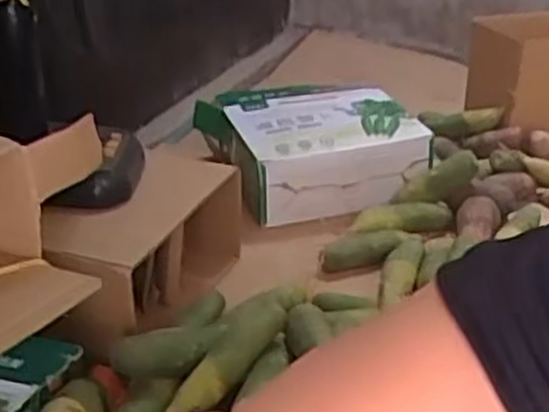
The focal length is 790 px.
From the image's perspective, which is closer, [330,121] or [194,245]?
[194,245]

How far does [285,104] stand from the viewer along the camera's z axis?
1.699 m

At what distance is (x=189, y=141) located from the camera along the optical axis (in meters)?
1.730

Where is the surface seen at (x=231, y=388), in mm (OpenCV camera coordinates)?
(-53, 225, 966)

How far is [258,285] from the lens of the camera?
1.453m

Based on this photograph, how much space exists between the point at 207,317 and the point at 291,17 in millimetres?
1633

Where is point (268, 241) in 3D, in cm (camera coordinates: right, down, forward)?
(-1.1, 6.7, 148.8)

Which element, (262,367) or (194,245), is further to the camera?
(194,245)

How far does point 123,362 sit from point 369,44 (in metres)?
1.910

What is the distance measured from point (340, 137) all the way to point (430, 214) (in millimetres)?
230

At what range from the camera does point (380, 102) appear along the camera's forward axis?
1.663 m

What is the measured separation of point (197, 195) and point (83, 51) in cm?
28.1

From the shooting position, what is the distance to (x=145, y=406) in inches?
38.41

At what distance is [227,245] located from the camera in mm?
1415

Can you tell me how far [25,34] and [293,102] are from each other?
2.170 ft

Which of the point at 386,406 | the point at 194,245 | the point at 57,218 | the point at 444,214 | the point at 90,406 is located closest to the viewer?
the point at 386,406

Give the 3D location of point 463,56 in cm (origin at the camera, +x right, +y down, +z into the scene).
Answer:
(60.7, -47.8, 252.5)

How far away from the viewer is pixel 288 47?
2682 millimetres

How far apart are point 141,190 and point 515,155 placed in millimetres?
804

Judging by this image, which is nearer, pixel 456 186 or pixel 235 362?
pixel 235 362

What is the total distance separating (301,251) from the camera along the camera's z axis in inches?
58.70

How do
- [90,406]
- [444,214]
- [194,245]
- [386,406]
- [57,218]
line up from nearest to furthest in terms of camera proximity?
1. [386,406]
2. [90,406]
3. [57,218]
4. [194,245]
5. [444,214]

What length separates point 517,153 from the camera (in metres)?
1.651
